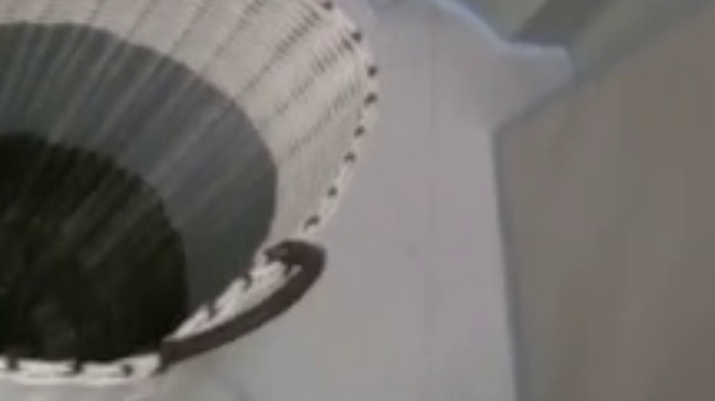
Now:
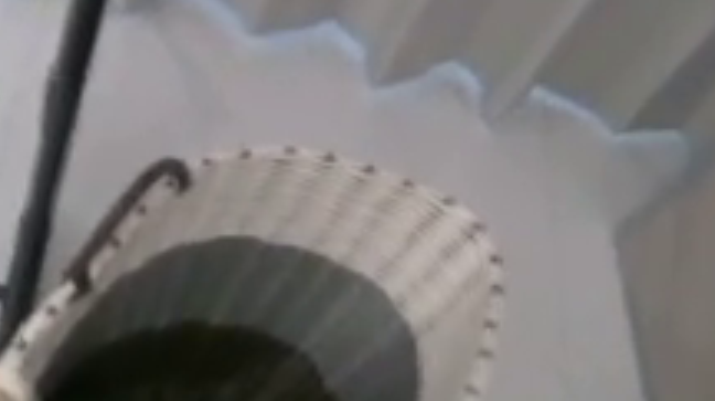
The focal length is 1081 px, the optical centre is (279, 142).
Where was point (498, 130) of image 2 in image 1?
[383, 21]
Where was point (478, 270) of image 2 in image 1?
[353, 82]
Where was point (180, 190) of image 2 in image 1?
out of view
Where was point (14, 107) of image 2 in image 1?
out of view
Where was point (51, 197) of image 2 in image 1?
out of view
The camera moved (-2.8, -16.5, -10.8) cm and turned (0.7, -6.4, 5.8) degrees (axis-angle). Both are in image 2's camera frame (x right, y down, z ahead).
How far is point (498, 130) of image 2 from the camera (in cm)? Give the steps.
Same point in image 1: (383, 21)
Lens distortion: small
Without the rotation = (383, 21) rotated by (-0.7, 6.4, -5.8) degrees = (494, 16)
Disparity in y = 16 − 130 = -114 px
Pixels from centre = 16 − 142 = -126 px
Depth = (focal length × move down − pixels from centre × move ahead) / disparity = (1081 × (-16.5) − (-126) × (-10.8)) / (-114) = (-17836.5 − 1360.8) / (-114) = -19197.3 / (-114) = 168.4 cm
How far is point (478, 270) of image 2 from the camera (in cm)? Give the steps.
Same point in image 1: (353, 82)
Lens distortion: small
Without the rotation = (353, 82) rotated by (-0.7, 6.4, -5.8) degrees = (470, 81)
Disparity in y = 81 − 270 = -189 px
Pixels from centre = 81 − 142 = -61 px
Depth = (focal length × move down − pixels from centre × move ahead) / disparity = (1081 × (-16.5) − (-61) × (-10.8)) / (-189) = (-17836.5 − 658.8) / (-189) = -18495.3 / (-189) = 97.9 cm
